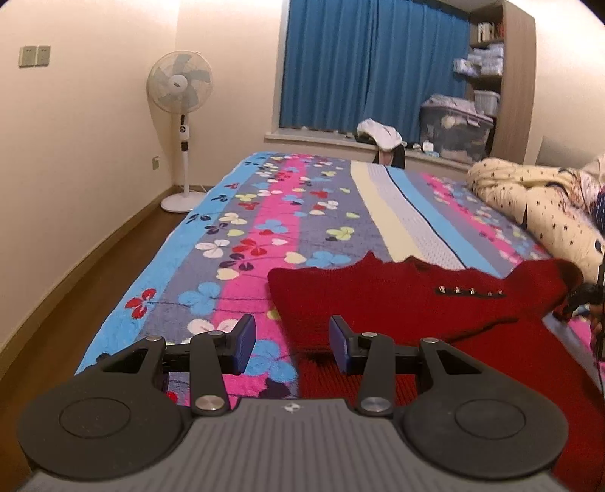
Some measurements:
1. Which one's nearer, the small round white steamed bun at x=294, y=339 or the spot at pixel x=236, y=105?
I don't see the small round white steamed bun anywhere in the frame.
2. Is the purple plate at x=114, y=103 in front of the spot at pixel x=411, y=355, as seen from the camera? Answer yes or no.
I don't see any purple plate in this image.
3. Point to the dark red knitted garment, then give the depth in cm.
x=397, y=299, 43.1 cm
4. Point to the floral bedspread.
x=264, y=227
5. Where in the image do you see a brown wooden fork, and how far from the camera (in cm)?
The camera can't see the brown wooden fork from here.
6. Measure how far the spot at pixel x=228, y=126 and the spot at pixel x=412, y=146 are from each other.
Around 151.2 cm
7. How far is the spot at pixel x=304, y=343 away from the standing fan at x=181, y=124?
Around 185.0 cm
